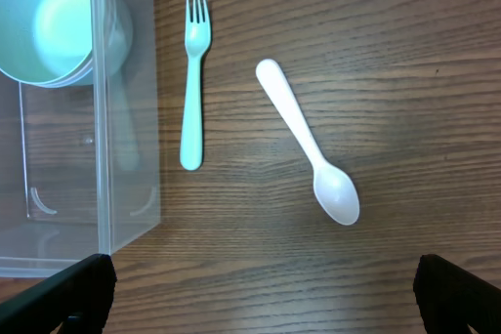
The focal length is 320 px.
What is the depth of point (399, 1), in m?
0.263
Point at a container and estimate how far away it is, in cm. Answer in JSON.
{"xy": [72, 187], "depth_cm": 33.1}
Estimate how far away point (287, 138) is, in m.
0.285
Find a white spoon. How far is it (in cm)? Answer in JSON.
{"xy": [333, 186], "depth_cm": 26.8}
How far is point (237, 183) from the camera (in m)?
0.296
